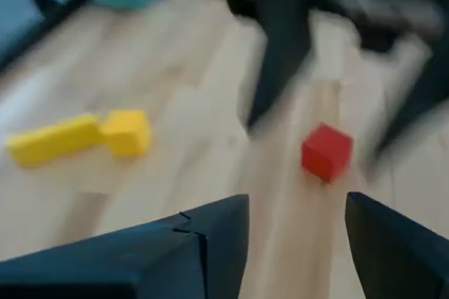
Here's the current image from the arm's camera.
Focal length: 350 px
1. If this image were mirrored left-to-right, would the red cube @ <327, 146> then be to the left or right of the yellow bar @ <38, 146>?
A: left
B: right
A
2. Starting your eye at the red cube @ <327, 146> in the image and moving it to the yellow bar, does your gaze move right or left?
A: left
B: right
A
